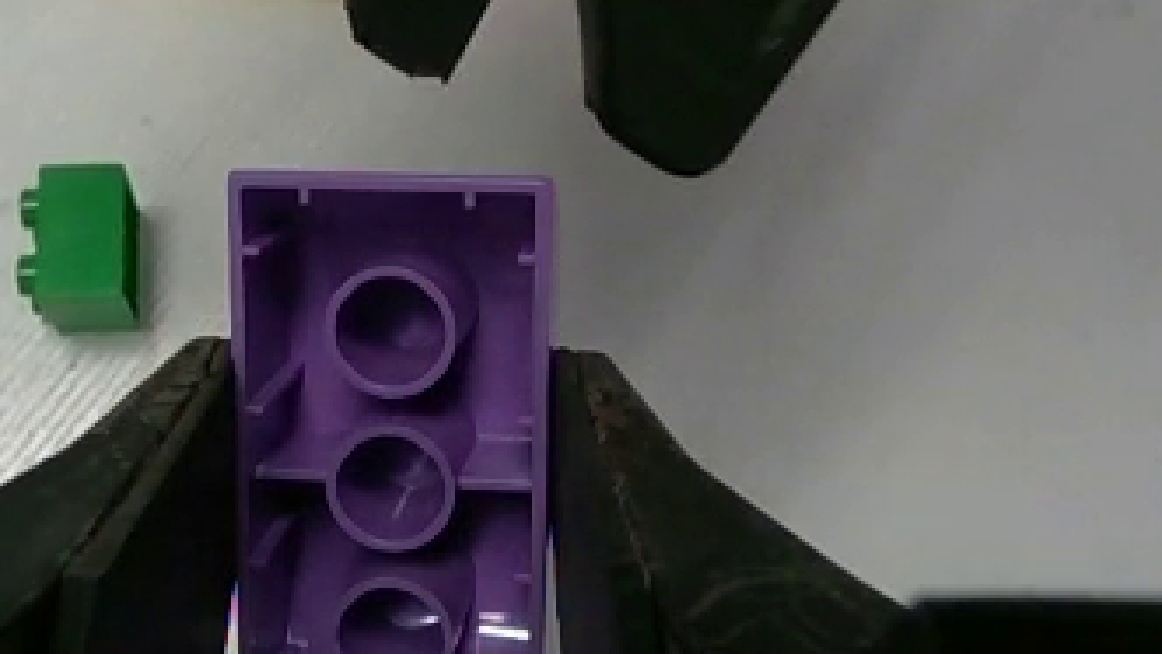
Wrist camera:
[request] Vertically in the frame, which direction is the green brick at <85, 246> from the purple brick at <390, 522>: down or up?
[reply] up
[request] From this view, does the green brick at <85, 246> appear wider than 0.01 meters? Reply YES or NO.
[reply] YES
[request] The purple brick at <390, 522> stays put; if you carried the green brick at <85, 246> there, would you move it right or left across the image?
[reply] right
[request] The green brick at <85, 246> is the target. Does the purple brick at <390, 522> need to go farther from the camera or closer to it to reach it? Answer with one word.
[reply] farther
